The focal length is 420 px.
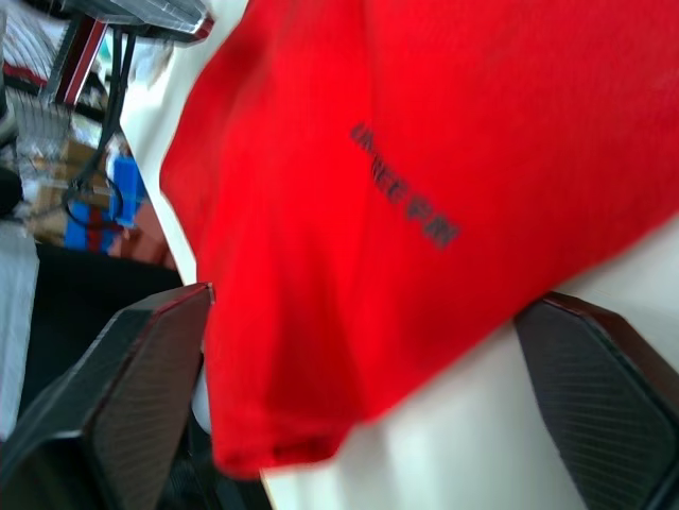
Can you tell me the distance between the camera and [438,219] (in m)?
0.09

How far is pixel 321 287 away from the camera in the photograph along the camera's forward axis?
0.12m

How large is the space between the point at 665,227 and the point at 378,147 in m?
0.06

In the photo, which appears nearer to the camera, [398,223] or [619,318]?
[619,318]

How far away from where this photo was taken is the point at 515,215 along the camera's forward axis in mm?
85

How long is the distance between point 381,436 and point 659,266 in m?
0.08

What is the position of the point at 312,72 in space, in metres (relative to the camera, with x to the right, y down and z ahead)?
(-0.008, -0.056, 0.131)

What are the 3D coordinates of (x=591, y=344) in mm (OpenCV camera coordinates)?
(43, 16, 69)

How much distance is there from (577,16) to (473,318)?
0.06 metres

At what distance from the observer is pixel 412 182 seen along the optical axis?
9.8cm

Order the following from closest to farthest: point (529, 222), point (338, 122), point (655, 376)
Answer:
point (655, 376) → point (529, 222) → point (338, 122)

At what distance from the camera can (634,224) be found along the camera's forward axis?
76mm

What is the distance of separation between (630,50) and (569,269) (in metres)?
0.04

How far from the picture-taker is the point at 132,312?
0.07 m

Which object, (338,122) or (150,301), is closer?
(150,301)

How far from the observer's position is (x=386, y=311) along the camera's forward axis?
0.330ft

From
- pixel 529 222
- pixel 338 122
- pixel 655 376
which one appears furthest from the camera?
pixel 338 122

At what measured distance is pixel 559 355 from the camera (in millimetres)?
77

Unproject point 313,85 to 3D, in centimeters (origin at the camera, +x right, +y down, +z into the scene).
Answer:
(-0.7, -5.2, 12.9)

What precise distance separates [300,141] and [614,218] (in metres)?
0.08

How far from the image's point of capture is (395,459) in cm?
10.8

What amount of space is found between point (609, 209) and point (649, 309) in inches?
0.76

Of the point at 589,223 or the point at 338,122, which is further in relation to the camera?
the point at 338,122
